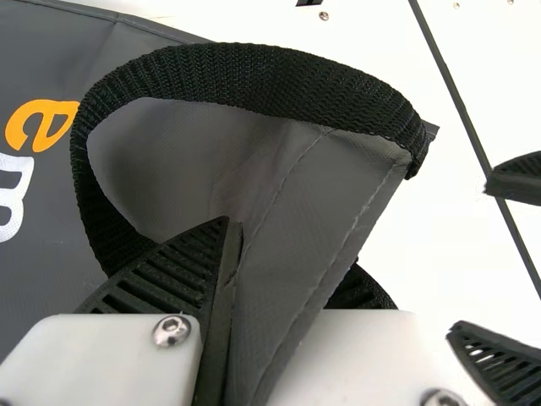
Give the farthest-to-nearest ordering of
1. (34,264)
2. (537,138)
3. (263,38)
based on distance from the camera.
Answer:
(537,138)
(263,38)
(34,264)

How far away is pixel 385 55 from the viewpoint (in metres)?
0.460

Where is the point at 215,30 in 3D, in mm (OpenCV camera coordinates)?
(-64, -197, 386)

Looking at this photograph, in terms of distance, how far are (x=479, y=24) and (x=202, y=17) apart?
0.462m

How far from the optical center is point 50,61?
1.075 ft

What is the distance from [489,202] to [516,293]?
0.126 m

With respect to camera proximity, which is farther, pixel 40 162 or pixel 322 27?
pixel 322 27

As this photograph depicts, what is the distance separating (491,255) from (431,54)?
0.986 ft

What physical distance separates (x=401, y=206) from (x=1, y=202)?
0.419m

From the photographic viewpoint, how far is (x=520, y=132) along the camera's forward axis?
1.657 ft

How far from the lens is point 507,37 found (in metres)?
0.554

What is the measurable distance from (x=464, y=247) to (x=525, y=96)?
0.972 ft

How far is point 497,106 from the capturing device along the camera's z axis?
50.6 cm

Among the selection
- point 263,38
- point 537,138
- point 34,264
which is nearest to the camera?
point 34,264

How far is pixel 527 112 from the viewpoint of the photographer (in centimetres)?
51.8

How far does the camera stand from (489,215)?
0.454 m

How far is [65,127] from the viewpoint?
1.032 ft

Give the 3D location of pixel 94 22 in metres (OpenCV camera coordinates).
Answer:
(-0.184, -0.183, 0.341)

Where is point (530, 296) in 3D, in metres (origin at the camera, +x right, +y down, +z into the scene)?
(0.353, 0.134, 0.444)

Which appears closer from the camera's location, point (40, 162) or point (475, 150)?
point (40, 162)

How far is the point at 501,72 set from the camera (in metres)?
0.527

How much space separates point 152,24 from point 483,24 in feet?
1.731

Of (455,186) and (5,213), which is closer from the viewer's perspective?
(5,213)
